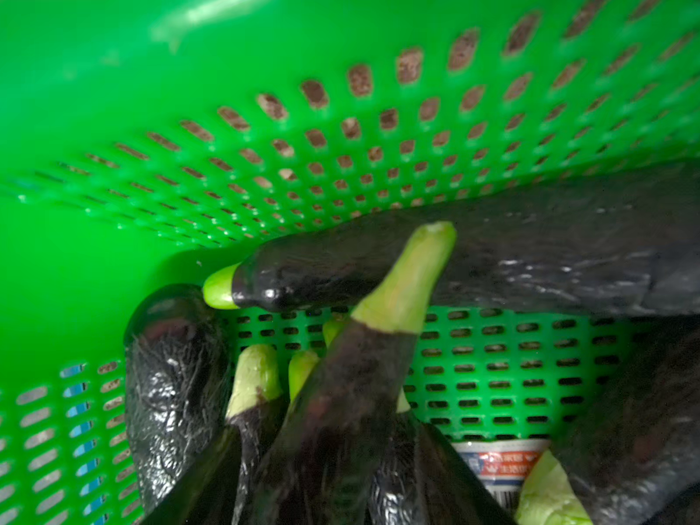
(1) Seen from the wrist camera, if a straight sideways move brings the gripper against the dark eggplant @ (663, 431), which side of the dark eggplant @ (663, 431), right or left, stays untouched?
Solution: Right
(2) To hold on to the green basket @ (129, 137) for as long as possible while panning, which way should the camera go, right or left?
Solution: Left
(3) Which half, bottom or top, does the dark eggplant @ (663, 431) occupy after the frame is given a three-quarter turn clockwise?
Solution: Top
